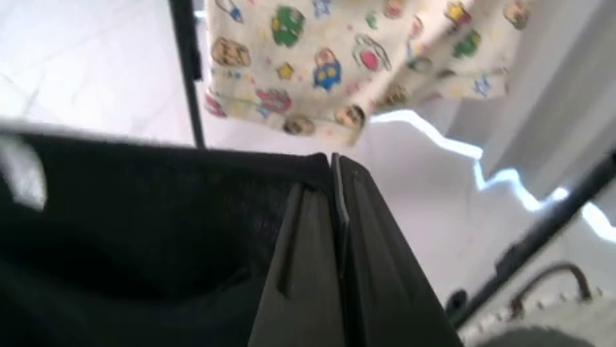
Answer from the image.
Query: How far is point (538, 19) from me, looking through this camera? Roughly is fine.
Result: 111 cm
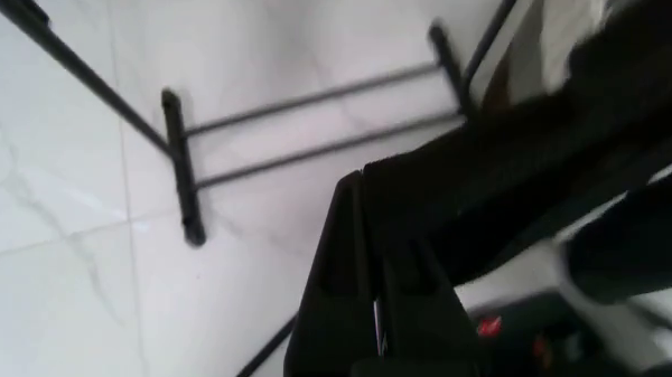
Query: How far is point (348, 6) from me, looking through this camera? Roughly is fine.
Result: 100 cm
